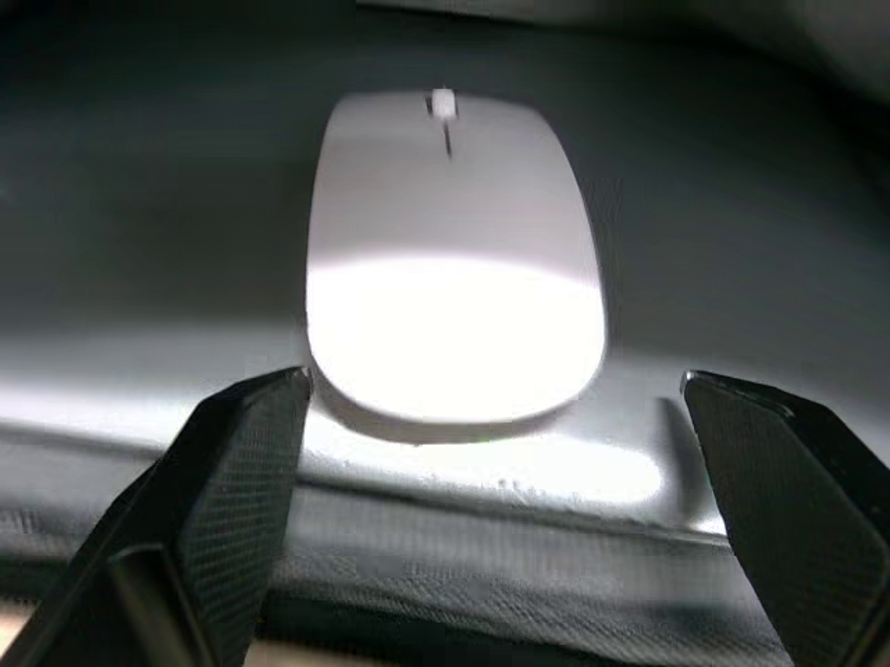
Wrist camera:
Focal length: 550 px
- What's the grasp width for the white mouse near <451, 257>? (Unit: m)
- That'd be about 0.06 metres.
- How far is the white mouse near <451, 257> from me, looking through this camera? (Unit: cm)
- It's roughly 10 centimetres from the lens.
